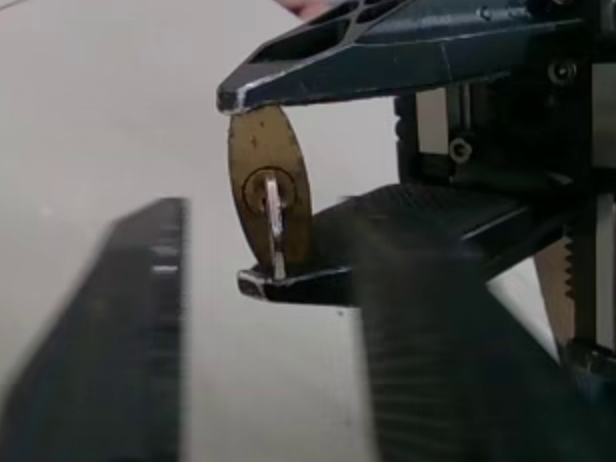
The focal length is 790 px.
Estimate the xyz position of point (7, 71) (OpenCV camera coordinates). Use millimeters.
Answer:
(-142, -75, 355)

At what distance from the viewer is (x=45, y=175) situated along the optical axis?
31.6 centimetres

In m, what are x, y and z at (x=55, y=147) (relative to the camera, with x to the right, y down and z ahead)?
(-0.111, -0.037, 0.335)

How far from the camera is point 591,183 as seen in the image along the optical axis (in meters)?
0.153

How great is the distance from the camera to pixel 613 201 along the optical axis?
151 mm

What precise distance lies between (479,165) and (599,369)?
44mm

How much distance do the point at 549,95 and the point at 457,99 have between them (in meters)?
0.018

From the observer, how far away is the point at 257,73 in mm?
108

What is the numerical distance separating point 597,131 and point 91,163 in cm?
24.4

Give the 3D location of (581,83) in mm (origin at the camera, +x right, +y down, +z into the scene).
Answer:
(48, -27, 147)

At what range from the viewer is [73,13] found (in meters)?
0.442

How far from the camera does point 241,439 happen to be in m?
0.275

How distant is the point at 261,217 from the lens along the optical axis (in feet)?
0.393

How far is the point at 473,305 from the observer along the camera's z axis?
0.078 metres

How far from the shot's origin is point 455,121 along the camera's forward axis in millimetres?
164
